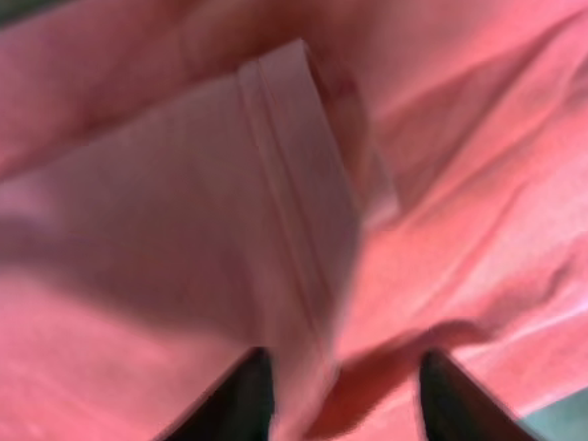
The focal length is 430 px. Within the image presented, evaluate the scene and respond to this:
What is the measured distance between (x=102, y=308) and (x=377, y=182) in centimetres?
9.7

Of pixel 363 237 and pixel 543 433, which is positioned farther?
pixel 543 433

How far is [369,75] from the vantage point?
0.130 metres

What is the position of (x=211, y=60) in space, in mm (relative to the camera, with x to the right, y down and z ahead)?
(-24, -48, 132)

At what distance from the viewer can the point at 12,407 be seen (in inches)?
6.24

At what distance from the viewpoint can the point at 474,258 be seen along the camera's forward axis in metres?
0.145

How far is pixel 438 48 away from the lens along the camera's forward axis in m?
0.127

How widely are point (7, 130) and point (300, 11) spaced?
9.3cm

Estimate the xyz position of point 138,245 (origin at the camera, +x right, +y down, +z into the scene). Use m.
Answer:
(-0.048, 0.008, 0.141)

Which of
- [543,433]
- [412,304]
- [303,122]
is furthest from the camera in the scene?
[543,433]

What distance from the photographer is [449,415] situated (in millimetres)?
66

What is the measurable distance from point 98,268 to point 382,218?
0.091 m

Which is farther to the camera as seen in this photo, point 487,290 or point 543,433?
point 543,433

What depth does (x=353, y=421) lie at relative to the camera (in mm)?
155

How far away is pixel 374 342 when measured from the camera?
6.07 inches

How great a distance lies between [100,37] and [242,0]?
4.2cm

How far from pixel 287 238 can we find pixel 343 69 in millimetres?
55

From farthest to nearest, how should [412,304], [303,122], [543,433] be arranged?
[543,433], [412,304], [303,122]

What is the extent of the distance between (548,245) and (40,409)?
18.7 cm

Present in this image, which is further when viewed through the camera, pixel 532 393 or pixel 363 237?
pixel 532 393

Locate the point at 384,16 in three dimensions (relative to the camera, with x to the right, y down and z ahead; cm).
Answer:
(2.7, -6.1, 12.6)

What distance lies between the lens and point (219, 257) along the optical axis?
0.460 ft

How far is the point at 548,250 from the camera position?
0.145 meters
